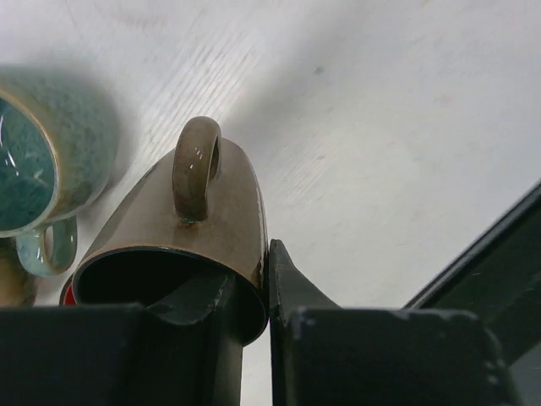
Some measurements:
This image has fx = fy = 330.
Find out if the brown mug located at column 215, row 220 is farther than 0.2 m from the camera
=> nope
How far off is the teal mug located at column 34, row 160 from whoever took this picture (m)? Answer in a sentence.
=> It's 0.260 m away.
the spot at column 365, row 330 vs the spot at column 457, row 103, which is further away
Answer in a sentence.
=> The farther one is the spot at column 457, row 103.
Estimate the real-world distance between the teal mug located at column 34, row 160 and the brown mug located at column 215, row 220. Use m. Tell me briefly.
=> About 0.226 m, straight-line.
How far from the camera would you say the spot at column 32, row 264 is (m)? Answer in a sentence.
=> That's 0.223 m.
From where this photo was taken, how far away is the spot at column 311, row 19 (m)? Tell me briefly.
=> Looks like 0.245 m.
